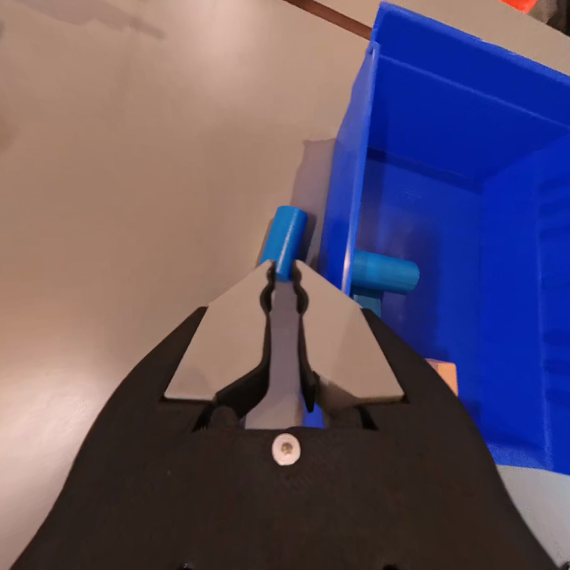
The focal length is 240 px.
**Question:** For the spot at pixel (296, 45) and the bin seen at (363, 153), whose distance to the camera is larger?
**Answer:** The spot at pixel (296, 45).

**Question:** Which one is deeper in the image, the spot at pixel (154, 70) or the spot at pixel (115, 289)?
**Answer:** The spot at pixel (154, 70).

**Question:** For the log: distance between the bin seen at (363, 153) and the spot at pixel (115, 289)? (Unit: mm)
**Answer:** Approx. 208 millimeters.

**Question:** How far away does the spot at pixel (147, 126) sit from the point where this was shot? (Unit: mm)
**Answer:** Approx. 222 millimeters.

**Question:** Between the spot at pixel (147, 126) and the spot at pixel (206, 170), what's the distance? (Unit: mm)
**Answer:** Approx. 66 millimeters.

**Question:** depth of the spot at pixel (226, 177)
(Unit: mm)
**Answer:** Approx. 229 millimeters.

